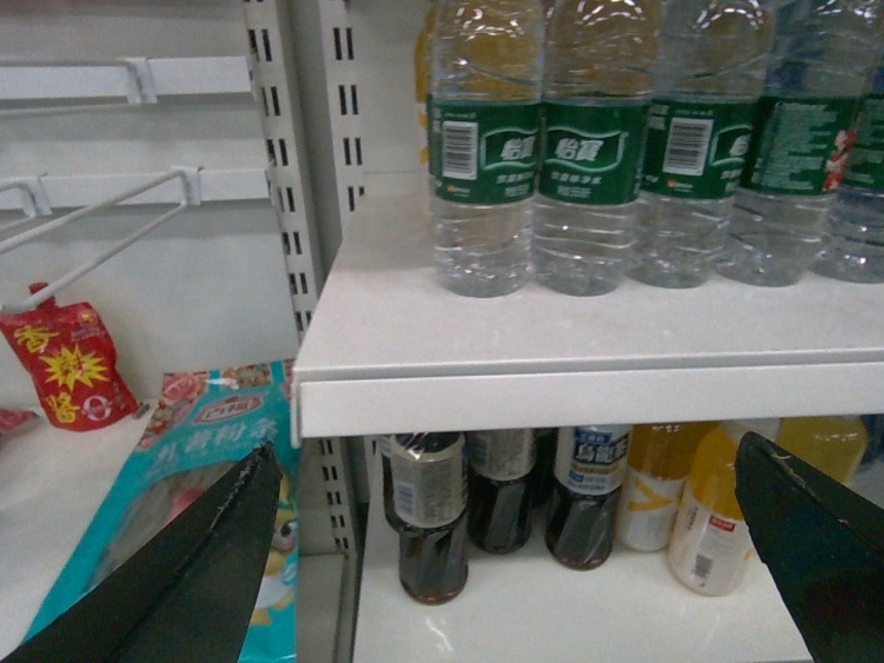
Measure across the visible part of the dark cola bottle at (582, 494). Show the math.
Real size ≈ 5.4 cm
Edge pixels: (553, 491), (616, 499)
Size in the image = √((616 - 553)² + (499 - 491)²) = 64 px
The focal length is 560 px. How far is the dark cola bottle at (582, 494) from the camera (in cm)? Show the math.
Depth = focal length × real size / size in the image = 560 × 5.4 / 64 = 47.2 cm
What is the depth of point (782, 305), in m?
0.346
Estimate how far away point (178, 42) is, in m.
0.506
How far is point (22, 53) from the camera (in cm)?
49.5
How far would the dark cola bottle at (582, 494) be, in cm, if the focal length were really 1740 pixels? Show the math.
Depth = focal length × real size / size in the image = 1740 × 5.4 / 64 = 146.8 cm
